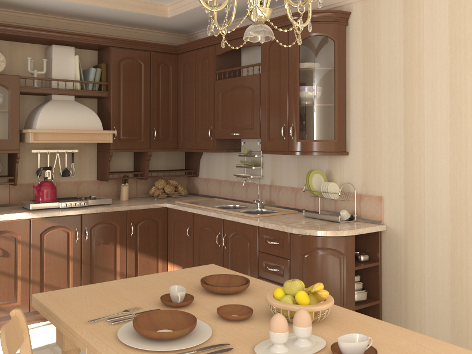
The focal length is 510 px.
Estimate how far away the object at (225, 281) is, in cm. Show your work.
Opposite edges: (200, 281), (249, 281)
Real size ≈ 20.0 cm
Size in pixels = 249 − 200 = 49 px
Depth = focal length × real size ÷ size in pixels = 510 × 20.0 ÷ 49 = 208.2 cm
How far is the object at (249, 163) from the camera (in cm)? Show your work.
Opposite edges: (239, 161), (259, 165)
Real size ≈ 18.0 cm
Size in pixels = √((259 − 239)² + (165 − 161)²) = 20 px
Depth = focal length × real size ÷ size in pixels = 510 × 18.0 ÷ 20 = 459.0 cm
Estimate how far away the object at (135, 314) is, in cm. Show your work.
Opposite edges: (108, 321), (159, 309)
Real size ≈ 18.4 cm
Size in pixels = √((159 − 108)² + (321 − 309)²) = 52 px
Depth = focal length × real size ÷ size in pixels = 510 × 18.4 ÷ 52 = 180.5 cm
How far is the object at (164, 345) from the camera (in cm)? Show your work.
Opposite edges: (117, 336), (212, 333)
Real size ≈ 29.9 cm
Size in pixels = √((212 − 117)² + (336 − 333)²) = 95 px
Depth = focal length × real size ÷ size in pixels = 510 × 29.9 ÷ 95 = 160.5 cm
